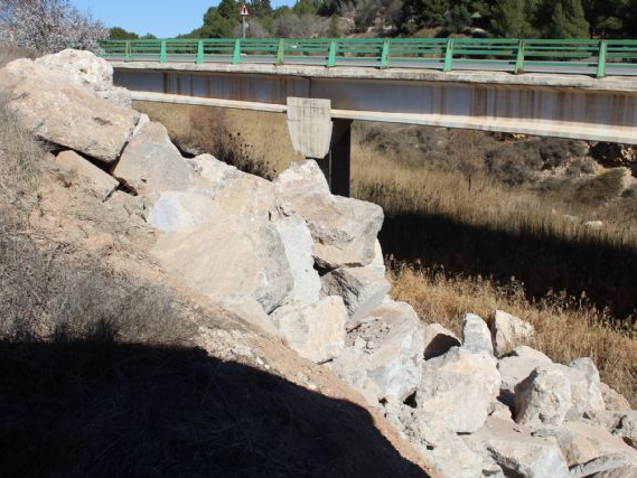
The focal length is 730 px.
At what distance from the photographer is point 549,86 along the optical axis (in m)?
12.8

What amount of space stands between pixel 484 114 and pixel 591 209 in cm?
1006

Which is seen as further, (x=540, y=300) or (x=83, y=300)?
(x=540, y=300)

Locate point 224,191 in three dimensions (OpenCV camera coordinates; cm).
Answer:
(-121, -60, 935)

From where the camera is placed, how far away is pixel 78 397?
433cm

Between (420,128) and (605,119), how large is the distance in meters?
20.6

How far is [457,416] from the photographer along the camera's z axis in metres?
6.75

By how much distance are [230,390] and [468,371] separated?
3.41m

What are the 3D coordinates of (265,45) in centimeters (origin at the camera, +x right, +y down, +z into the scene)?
(-134, -492, 1852)

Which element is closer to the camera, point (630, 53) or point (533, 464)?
point (533, 464)

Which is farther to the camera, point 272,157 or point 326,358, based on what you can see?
point 272,157

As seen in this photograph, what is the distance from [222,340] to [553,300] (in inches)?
367

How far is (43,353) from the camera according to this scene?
456cm

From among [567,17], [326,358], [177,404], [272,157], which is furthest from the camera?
[567,17]

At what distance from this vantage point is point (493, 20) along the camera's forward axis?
39.5 meters

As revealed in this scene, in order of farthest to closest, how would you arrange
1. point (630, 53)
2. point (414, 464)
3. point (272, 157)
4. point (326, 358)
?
point (272, 157) > point (630, 53) > point (326, 358) > point (414, 464)

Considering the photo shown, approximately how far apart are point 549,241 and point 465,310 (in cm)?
514

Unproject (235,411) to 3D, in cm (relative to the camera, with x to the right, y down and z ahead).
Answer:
(-52, 109, 459)

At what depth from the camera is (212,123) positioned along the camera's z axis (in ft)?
91.8

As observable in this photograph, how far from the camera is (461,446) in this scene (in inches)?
241

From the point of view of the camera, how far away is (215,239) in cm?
737

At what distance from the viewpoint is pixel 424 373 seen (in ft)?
24.6

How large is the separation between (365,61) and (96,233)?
1040 centimetres
